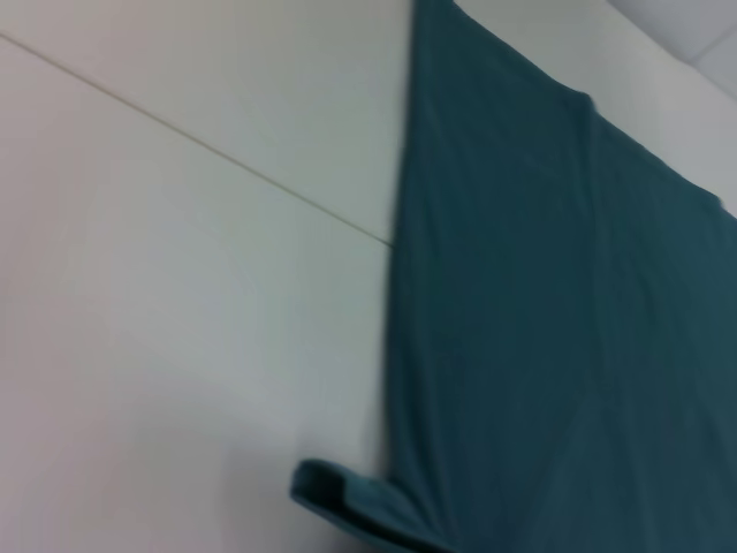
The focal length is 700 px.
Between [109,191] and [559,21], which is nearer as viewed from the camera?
[109,191]

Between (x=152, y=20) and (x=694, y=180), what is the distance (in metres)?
0.569

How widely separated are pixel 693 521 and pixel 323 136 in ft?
1.016

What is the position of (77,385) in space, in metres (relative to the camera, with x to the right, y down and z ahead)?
(-0.097, 0.036, 0.243)

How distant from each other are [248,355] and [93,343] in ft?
0.202

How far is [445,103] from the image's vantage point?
486 millimetres

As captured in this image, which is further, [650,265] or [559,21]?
[559,21]

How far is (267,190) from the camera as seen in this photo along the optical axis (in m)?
0.347

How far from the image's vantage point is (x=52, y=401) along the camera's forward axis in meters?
0.235

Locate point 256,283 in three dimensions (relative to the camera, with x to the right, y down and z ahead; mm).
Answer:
(-47, 1, 312)

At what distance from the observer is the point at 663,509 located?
0.401 m

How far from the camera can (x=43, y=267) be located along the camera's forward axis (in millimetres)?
257

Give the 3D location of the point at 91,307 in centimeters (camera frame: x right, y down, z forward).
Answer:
(-9.9, 0.9, 26.0)

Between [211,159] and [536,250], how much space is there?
0.760 ft

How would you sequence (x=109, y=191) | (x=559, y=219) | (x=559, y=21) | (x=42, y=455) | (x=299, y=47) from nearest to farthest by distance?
1. (x=42, y=455)
2. (x=109, y=191)
3. (x=299, y=47)
4. (x=559, y=219)
5. (x=559, y=21)

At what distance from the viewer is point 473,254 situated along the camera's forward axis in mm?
420

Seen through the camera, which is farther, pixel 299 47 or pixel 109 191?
pixel 299 47

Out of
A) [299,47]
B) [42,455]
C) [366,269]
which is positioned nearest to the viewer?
[42,455]

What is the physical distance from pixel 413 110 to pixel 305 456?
0.861 ft

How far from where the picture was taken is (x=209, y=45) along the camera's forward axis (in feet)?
1.237

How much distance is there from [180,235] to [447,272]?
15.8 cm

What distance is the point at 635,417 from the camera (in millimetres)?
433

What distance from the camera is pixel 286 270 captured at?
12.88 inches
